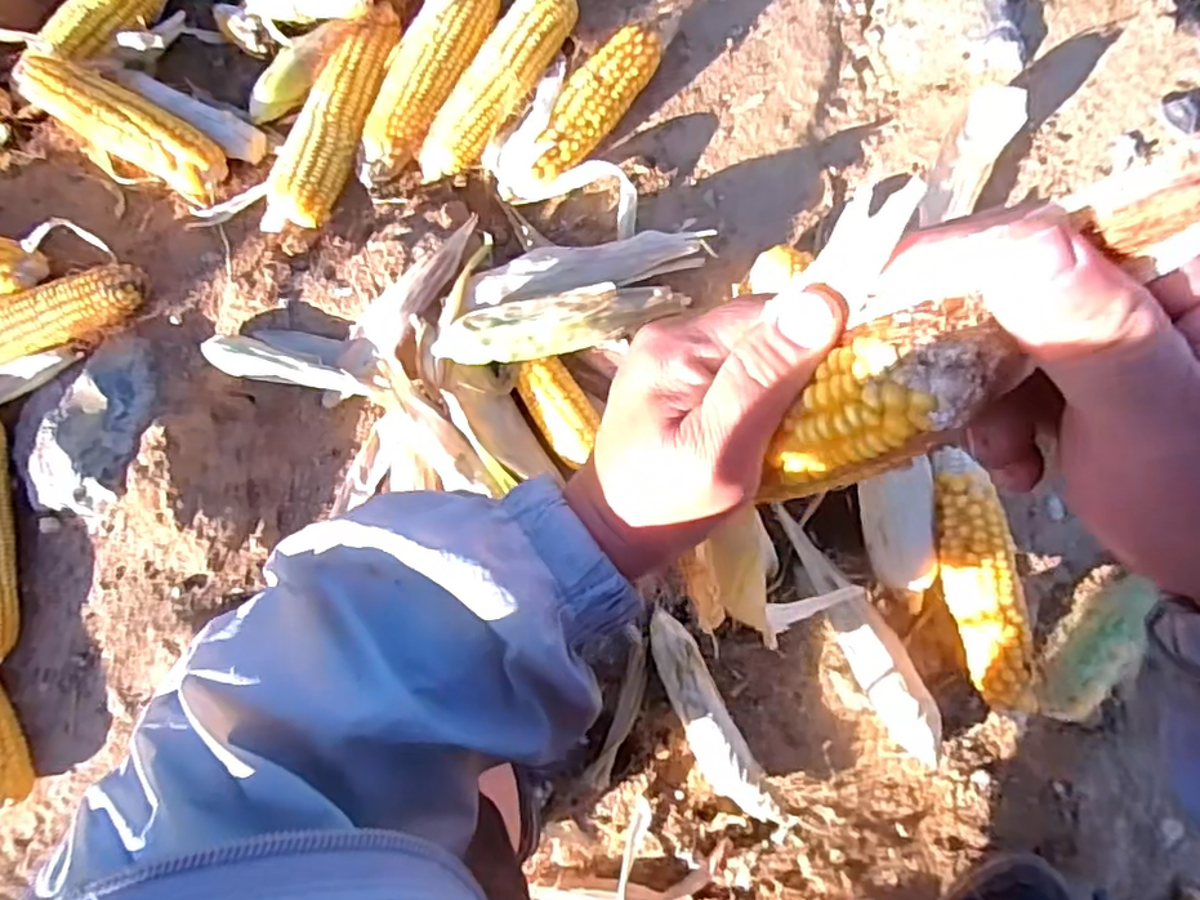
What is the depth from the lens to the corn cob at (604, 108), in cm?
56.8
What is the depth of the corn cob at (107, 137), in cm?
60.3
